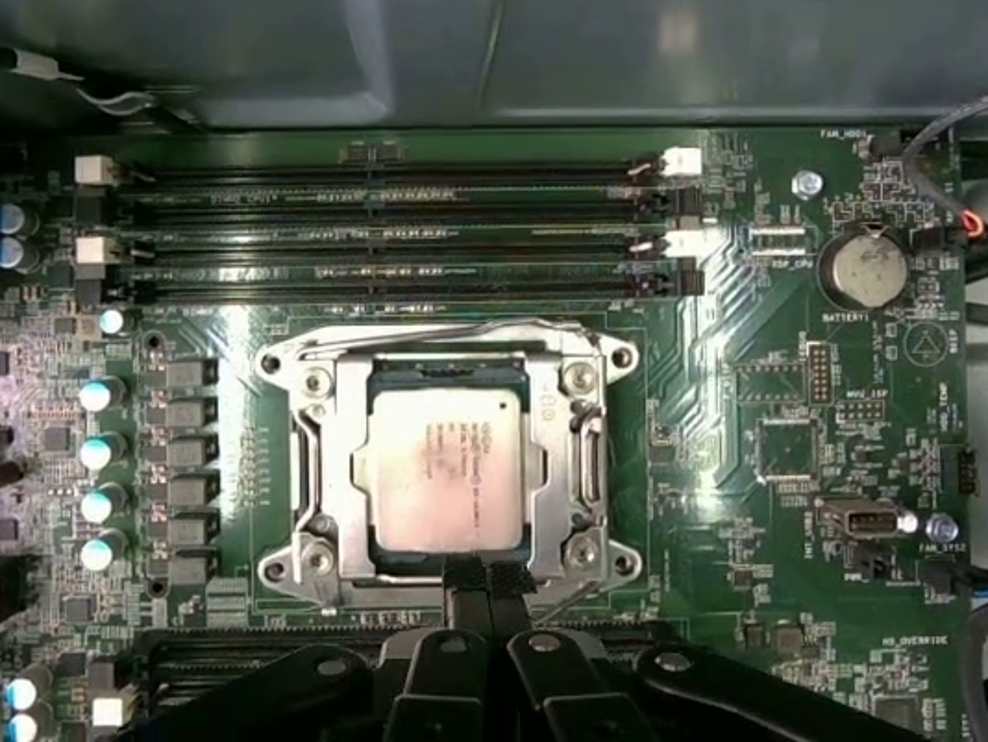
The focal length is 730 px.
in this photo, which way does the cpu cover seen at x=322, y=483 have to slide to end up at the round coin battery seen at x=863, y=271: right or left?
Right.
Is the cpu cover seen at x=322, y=483 down or up from the round coin battery seen at x=863, y=271 as it appears in the image?
Down.
Quick check: is the round coin battery seen at x=863, y=271 more than 0.04 m wide?
No.
